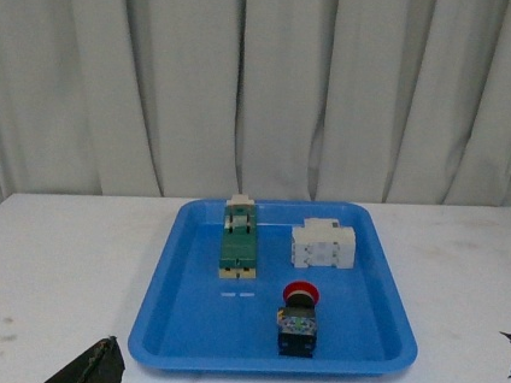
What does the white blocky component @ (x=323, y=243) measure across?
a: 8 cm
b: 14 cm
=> a
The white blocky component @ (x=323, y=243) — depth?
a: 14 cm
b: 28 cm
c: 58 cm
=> c
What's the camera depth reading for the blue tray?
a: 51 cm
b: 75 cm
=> a
